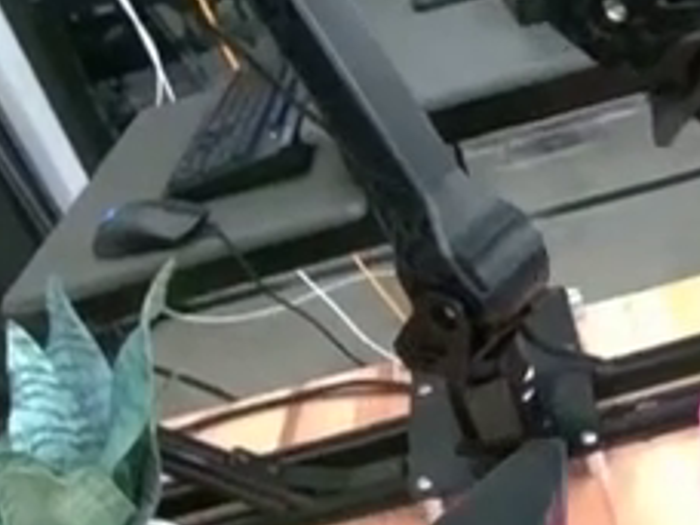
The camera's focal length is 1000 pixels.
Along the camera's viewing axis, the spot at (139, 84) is 394.3 cm out.
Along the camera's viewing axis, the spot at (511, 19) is 110.3 cm out.
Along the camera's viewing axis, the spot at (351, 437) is 70.1 cm out.
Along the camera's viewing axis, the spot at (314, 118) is 57.5 cm out.
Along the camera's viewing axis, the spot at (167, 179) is 116.6 cm out.
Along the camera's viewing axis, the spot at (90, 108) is 387.2 cm out.
